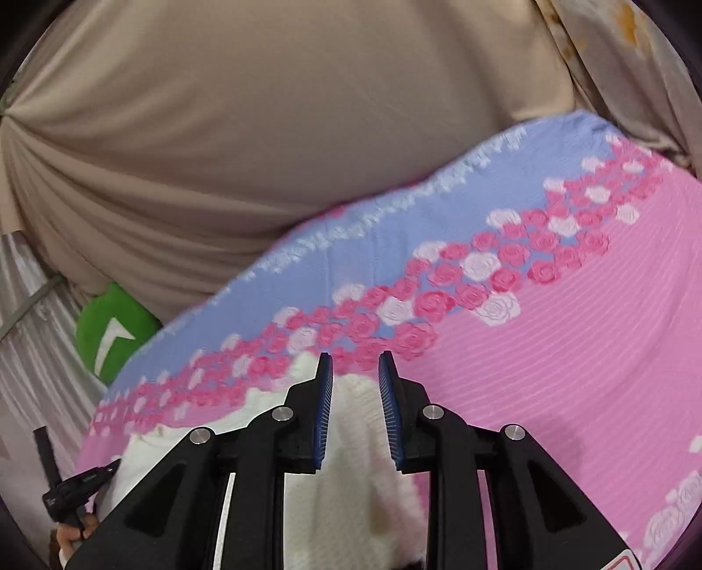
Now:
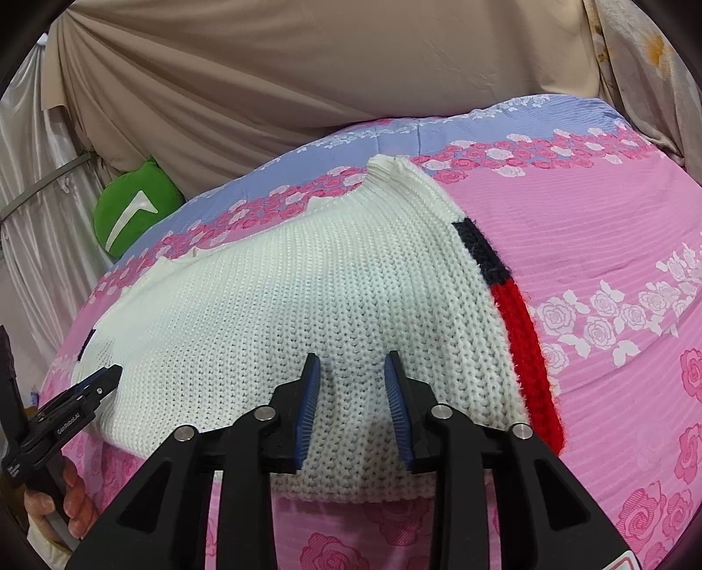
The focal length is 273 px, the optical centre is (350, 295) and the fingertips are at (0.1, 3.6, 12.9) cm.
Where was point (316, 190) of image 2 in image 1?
[260, 355]
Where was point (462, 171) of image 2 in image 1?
[429, 325]
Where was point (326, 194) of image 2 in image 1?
[269, 369]
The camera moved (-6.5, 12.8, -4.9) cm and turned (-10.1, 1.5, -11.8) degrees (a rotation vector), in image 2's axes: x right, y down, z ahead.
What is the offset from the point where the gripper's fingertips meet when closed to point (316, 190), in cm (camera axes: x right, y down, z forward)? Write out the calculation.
Same point in image 1: (260, 355)
Lens distortion: too large to triangulate
Depth: about 33.0 cm
Right of the camera: about -4.5 cm
Down from the camera: about -13.6 cm
From the fingertips = (right, down, depth) - fingertips = (-4.5, -13.6, 33.0) - (0.1, 3.6, 12.9) = (-4.6, -17.2, 20.1) cm
If I closed now, would that point be between the fingertips? no
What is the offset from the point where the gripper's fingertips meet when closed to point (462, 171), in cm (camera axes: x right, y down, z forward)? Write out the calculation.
Same point in image 1: (429, 325)
Lens distortion: too large to triangulate
Depth: about 24.5 cm
Right of the camera: about 11.6 cm
Down from the camera: about -12.9 cm
From the fingertips = (right, down, depth) - fingertips = (11.6, -12.9, 24.5) - (0.1, 3.6, 12.9) = (11.5, -16.5, 11.6) cm
If I closed now, would that point be between the fingertips? no
